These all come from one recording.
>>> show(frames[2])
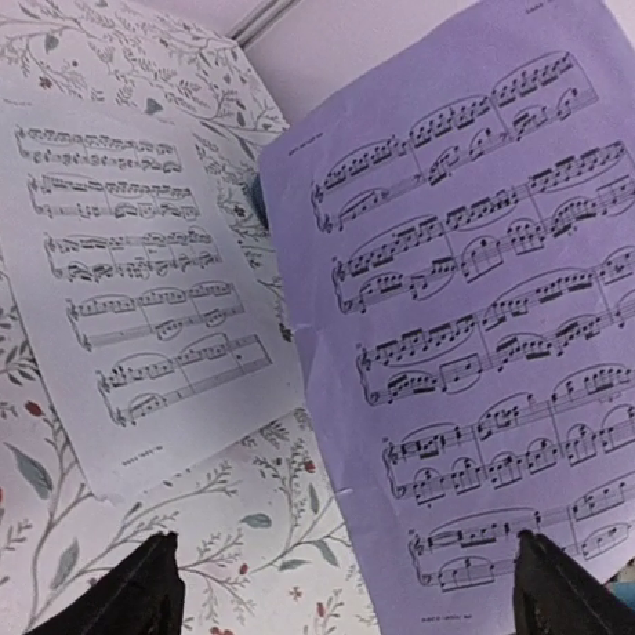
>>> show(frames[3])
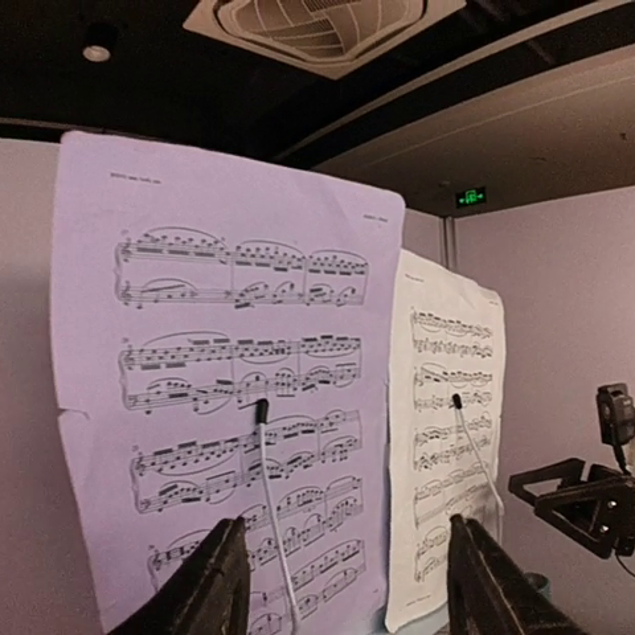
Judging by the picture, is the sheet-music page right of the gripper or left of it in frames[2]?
left
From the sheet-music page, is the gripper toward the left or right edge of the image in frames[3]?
right
